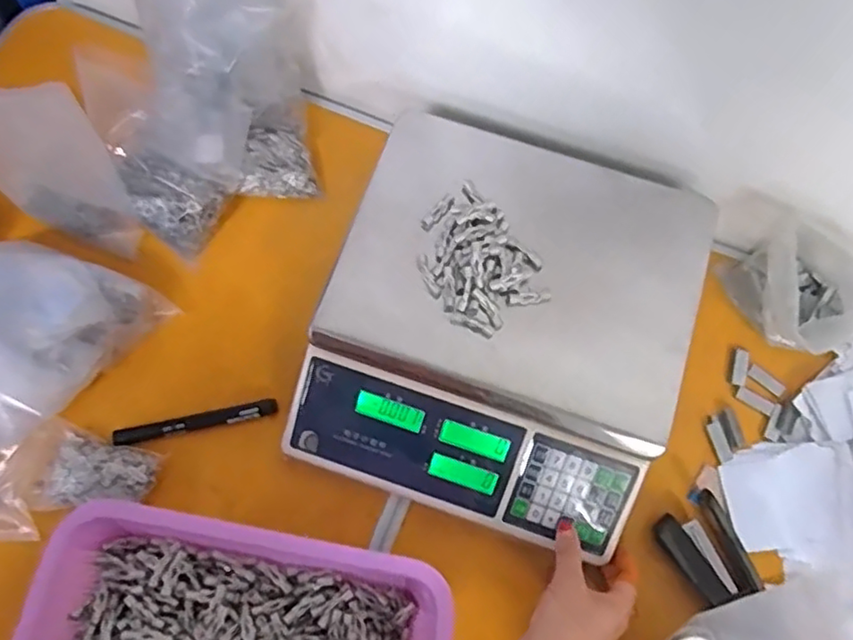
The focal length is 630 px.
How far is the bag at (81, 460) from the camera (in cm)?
52.6
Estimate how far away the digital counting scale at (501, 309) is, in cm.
51.9
